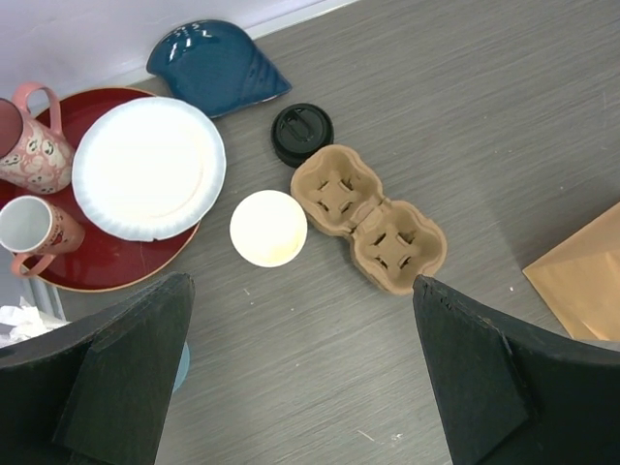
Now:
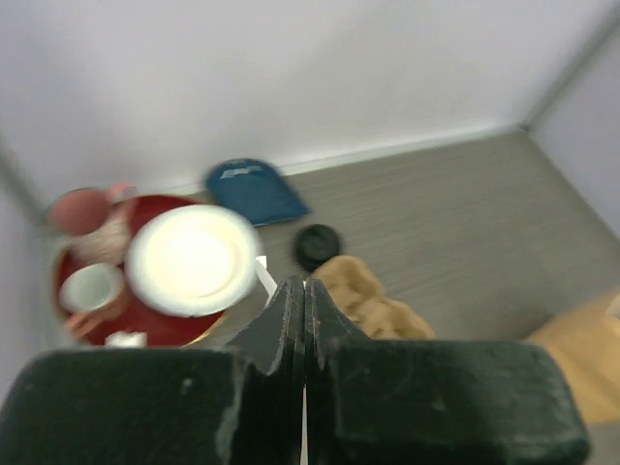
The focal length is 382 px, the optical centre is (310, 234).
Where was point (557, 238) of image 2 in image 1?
out of view
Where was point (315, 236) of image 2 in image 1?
[298, 121]
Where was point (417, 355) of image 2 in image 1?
on the gripper
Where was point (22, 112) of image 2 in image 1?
out of view
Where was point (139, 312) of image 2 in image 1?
[103, 237]
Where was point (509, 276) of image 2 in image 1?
[565, 146]
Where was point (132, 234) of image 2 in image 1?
[72, 147]
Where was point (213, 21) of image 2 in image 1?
out of view
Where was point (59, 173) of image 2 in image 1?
out of view
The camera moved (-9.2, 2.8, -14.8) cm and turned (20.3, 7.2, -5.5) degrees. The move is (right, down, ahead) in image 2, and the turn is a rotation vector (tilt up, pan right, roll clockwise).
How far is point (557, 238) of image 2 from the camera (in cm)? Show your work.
Match in image 1: out of view, so can't triangulate
Depth by eye ~ 83.5 cm
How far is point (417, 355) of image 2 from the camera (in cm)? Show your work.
Match in image 1: it moves with the camera, so can't triangulate
Depth by eye ~ 3.4 cm
